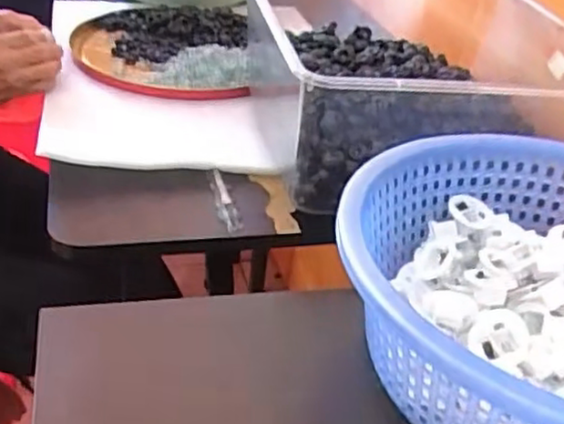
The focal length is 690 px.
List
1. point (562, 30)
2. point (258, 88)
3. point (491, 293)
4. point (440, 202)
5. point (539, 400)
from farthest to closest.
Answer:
point (258, 88), point (562, 30), point (440, 202), point (491, 293), point (539, 400)

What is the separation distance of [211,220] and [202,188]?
0.197 feet

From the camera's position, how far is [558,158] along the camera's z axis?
52.9 centimetres

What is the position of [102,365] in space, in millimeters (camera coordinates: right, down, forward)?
(-129, 110, 488)

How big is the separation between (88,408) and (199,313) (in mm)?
103

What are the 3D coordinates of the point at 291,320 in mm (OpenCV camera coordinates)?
(6, 79, 504)

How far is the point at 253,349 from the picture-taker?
0.50 meters

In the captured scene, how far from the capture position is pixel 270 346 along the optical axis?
501mm

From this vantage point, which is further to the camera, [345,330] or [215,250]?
[215,250]

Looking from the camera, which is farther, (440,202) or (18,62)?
(18,62)

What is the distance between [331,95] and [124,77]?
0.30 metres

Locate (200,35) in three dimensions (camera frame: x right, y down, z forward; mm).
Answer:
(-105, -228, 876)

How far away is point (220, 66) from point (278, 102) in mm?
88

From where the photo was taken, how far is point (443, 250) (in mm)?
481

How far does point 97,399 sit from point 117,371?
0.080ft

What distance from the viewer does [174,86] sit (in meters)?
0.75

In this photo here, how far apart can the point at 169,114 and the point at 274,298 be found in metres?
0.32

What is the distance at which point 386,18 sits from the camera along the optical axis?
3.822 feet

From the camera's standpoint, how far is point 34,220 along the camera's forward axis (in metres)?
0.90

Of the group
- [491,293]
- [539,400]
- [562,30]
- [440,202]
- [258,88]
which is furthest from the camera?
[258,88]

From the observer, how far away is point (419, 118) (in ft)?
1.94

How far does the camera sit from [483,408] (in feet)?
1.16

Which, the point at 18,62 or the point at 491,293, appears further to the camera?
the point at 18,62
